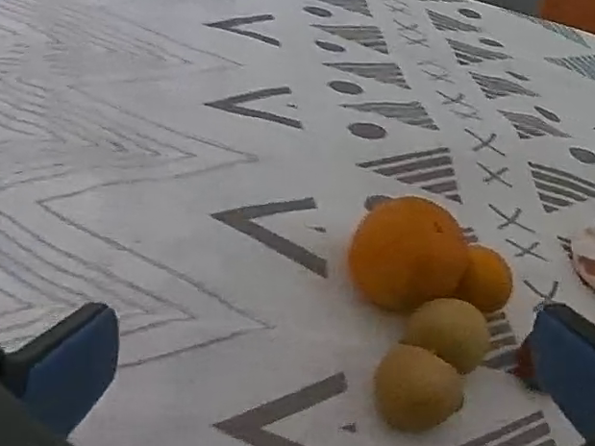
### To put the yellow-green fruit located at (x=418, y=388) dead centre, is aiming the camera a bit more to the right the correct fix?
Yes

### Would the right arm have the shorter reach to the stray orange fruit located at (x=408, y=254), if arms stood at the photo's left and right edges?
Yes

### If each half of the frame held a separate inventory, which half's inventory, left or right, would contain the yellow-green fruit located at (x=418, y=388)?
Right

